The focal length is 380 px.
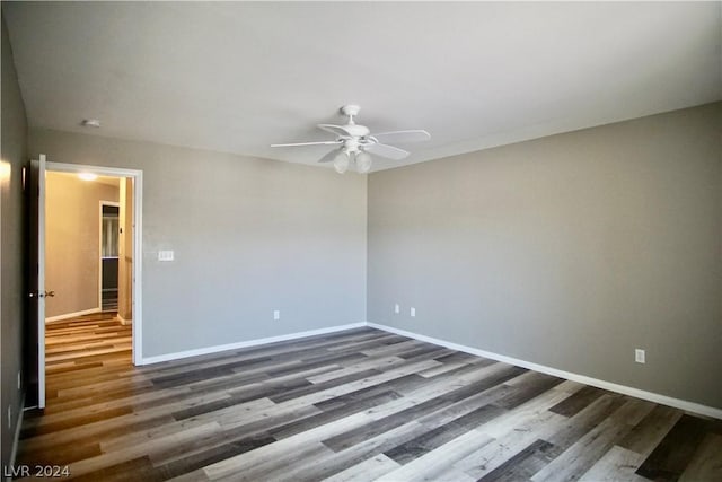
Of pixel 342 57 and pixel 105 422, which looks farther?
pixel 105 422

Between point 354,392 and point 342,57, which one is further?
point 354,392

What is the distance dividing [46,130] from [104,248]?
19.3 ft

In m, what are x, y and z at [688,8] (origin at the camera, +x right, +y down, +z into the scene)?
(1.63, -1.16, 1.92)

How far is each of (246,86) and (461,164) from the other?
3082 mm

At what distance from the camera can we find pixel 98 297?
24.9 ft

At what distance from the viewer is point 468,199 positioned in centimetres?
498

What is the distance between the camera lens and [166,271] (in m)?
4.57

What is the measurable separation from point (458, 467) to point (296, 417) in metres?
1.33

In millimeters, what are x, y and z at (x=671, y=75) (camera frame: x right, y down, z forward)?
(2146, -1145, 2652)

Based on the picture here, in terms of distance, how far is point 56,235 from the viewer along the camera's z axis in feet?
22.4

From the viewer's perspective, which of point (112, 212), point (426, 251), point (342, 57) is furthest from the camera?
point (112, 212)

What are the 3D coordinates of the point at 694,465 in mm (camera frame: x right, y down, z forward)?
(2139, 1441, 2465)

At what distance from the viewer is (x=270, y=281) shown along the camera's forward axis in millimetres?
5387

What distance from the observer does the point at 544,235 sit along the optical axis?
165 inches

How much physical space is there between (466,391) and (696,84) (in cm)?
307

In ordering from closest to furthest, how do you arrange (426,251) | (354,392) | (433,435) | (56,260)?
(433,435) → (354,392) → (426,251) → (56,260)

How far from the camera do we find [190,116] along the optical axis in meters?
3.55

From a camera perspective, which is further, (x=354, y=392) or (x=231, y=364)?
(x=231, y=364)

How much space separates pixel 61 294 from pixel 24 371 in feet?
13.8

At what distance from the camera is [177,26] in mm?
2064

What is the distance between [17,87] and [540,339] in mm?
5125

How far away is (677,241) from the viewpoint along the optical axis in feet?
10.8
